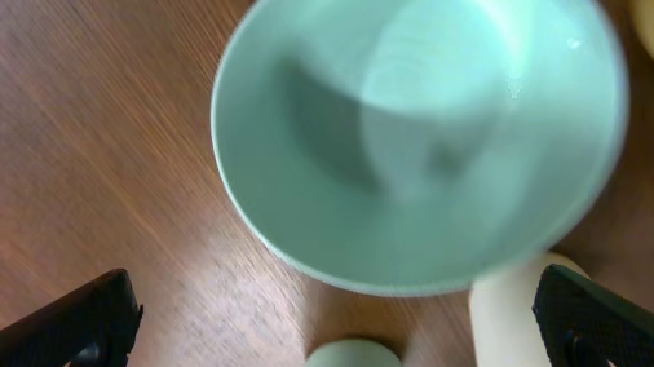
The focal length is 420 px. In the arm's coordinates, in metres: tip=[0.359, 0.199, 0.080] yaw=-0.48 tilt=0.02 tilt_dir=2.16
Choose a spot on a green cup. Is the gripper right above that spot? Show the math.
Green cup: pixel (419, 109)
Spot straight below the gripper: (344, 133)
Error right in the picture ≈ 0.030 m
Error up in the picture ≈ 0.011 m
Picture right, in the arm's axes = (cos(yaw), sin(yaw)) = (cos(-0.48), sin(-0.48)) = (0.887, -0.462)
Picture up, in the arm's axes = (-sin(yaw), cos(yaw)) = (0.462, 0.887)
Move = error right × picture right + error up × picture up = 0.030 × (0.887, -0.462) + 0.011 × (0.462, 0.887) = (0.032, -0.004) m
Target = tip + move = (0.359, 0.199) + (0.032, -0.004) = (0.391, 0.195) m
Distance to move = √(0.032² + (-0.004)²) = 0.032 m
Lined up (within 0.02 m)? 0.032 ≥ 0.02, so no
